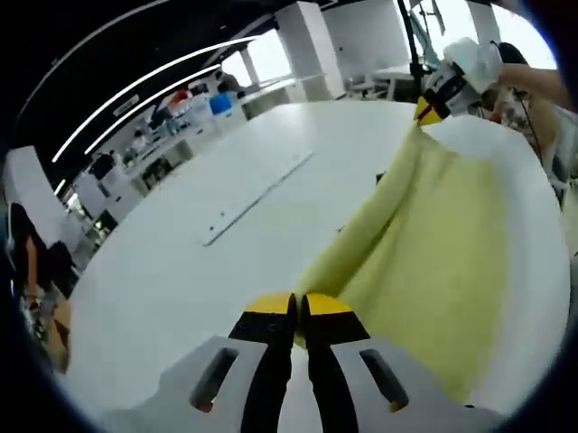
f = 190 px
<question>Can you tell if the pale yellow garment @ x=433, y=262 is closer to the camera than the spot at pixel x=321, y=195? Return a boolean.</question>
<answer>true</answer>
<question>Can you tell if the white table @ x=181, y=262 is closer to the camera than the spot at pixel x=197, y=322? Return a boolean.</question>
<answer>false</answer>
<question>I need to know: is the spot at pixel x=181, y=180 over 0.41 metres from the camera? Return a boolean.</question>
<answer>true</answer>
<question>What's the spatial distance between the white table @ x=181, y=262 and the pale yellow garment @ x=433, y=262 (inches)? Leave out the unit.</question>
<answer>13.8</answer>
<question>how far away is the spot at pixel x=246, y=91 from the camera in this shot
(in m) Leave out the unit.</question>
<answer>3.621</answer>
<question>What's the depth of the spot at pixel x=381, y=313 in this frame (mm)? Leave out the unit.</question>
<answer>125</answer>
